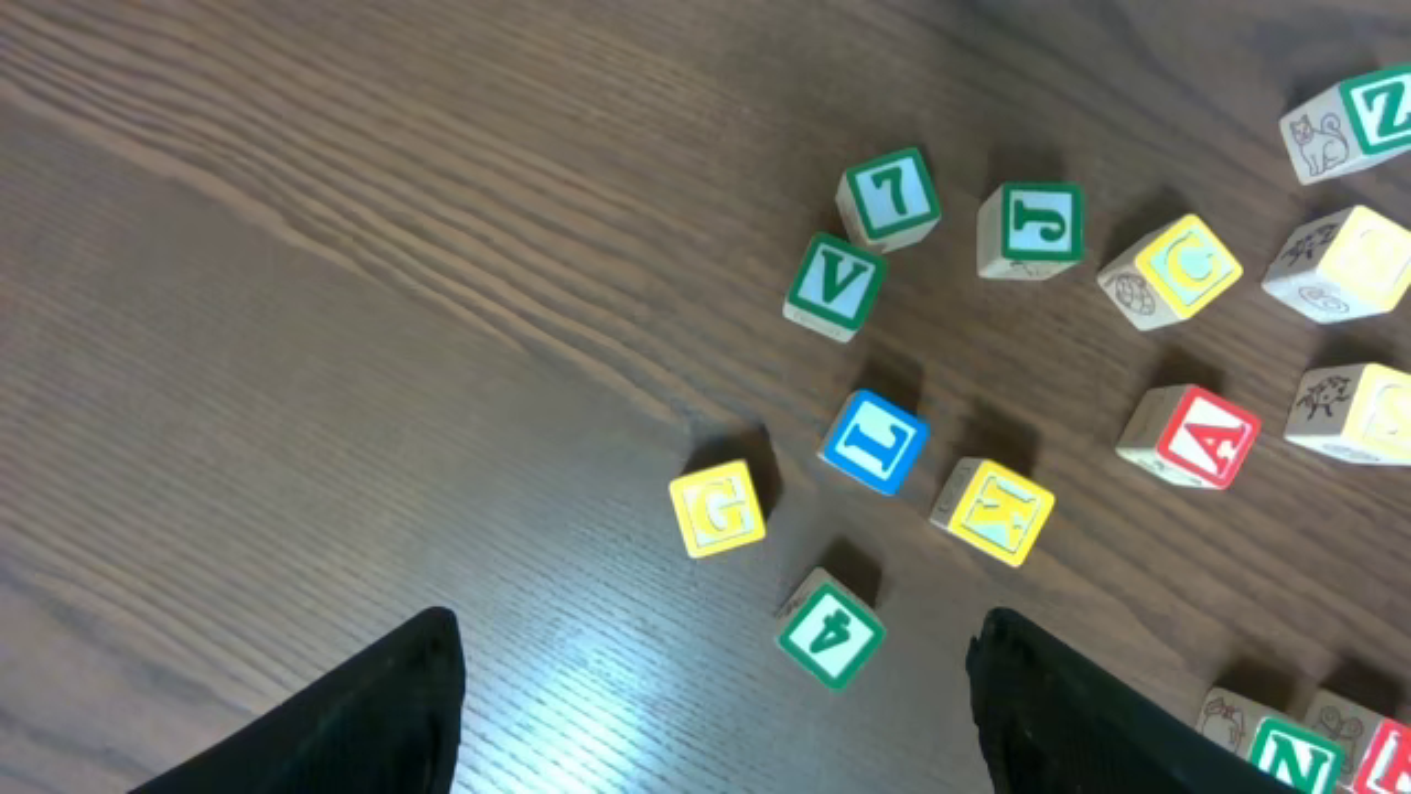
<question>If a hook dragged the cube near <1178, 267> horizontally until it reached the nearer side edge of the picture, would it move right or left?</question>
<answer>Right</answer>
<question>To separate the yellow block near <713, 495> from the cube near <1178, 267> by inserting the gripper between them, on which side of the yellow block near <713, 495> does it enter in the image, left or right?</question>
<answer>Right</answer>
